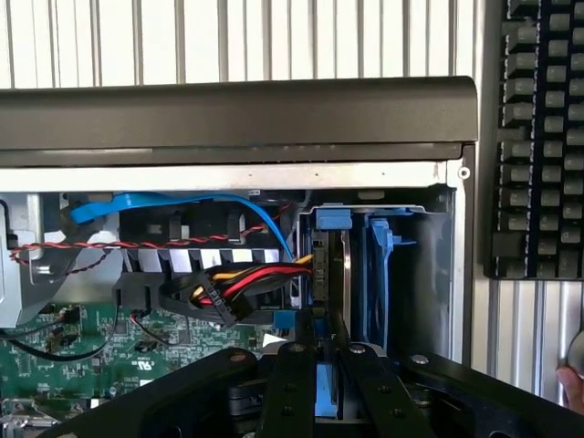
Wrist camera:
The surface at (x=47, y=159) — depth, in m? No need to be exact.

Measured from the camera, the surface at (x=47, y=159) is 0.16 m away.

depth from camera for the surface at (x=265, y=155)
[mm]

The surface at (x=265, y=155) appears at a camera distance of 154 mm.

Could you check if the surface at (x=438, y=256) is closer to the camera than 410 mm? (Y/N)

Y

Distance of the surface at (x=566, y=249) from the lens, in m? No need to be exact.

Along the camera's viewing axis, the surface at (x=566, y=249) is 0.28 m out.

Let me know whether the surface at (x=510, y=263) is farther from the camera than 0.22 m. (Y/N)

Y

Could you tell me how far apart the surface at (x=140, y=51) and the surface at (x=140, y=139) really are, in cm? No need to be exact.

Measured point to point, the surface at (x=140, y=51) and the surface at (x=140, y=139) are 23 cm apart.

